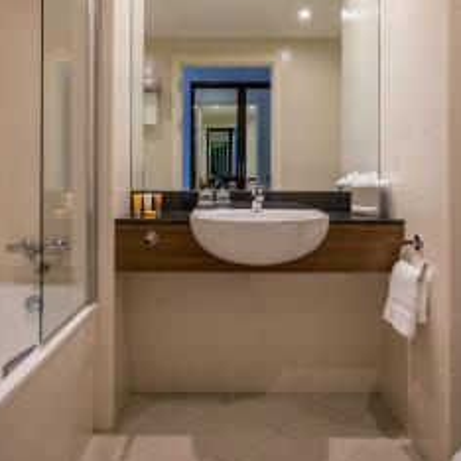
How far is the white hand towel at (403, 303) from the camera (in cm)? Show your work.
Opposite edges: (413, 261), (404, 337)
Real size ≈ 27.5 cm
Size in the image = √((413 - 404)² + (337 - 261)²) = 77 px
Focal length ≈ 430 px
Distance = focal length · real size / size in the image = 430 · 27.5 / 77 = 153.6 cm
